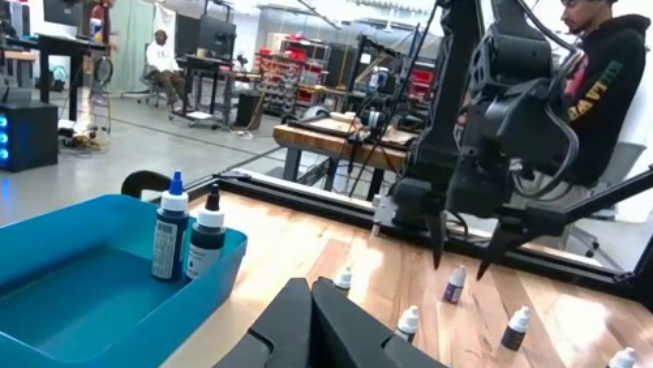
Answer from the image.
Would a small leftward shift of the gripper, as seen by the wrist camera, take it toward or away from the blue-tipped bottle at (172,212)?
Toward
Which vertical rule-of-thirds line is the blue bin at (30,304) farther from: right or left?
Right
